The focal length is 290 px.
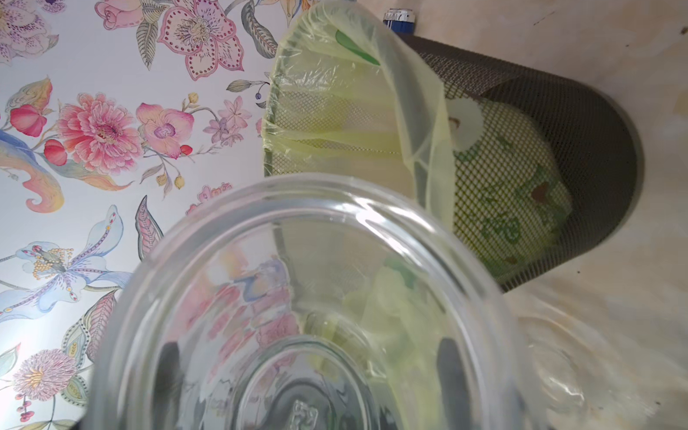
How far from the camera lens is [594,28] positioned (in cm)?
28.5

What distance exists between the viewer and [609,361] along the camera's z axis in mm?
317

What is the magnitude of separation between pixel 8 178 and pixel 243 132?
392 mm

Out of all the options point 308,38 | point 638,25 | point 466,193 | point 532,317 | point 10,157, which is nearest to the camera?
point 466,193

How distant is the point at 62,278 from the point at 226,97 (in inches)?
17.21

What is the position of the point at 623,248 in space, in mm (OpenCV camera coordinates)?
(244, 26, 295)

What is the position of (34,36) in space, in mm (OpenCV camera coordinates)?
(-482, -258, 378)

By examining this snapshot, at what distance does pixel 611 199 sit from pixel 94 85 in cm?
69.8

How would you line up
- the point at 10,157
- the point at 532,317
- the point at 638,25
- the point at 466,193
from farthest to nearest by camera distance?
the point at 10,157 > the point at 532,317 > the point at 638,25 > the point at 466,193

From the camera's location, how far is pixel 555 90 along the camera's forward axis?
28.8cm

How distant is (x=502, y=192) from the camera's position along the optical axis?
0.611ft

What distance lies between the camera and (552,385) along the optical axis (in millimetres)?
362

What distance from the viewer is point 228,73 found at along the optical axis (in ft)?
1.754

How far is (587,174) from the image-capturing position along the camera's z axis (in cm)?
29.5

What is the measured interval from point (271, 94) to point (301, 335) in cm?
22.5

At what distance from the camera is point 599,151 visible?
0.285 metres

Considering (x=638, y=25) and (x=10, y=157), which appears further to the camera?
(x=10, y=157)

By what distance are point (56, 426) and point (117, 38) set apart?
0.712m

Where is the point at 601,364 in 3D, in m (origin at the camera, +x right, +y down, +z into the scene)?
(0.242, 0.131, 0.323)

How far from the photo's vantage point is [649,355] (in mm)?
293

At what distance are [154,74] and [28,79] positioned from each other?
0.183 meters

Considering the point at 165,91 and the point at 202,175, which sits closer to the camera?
the point at 165,91

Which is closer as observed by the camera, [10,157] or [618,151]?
[618,151]
